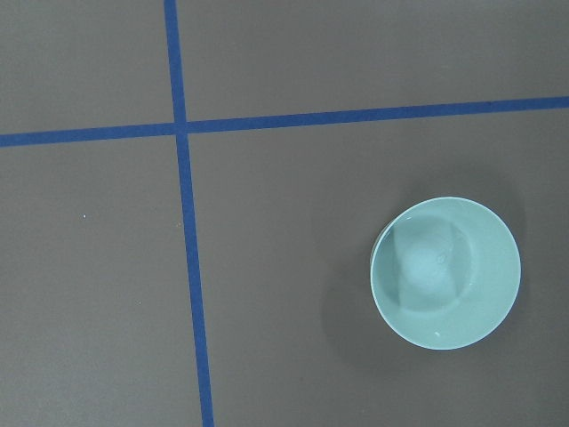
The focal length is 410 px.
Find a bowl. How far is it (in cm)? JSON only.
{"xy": [445, 271], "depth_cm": 37.0}
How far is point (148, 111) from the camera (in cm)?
34.9
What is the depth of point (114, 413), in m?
0.364
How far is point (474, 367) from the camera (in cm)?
38.0
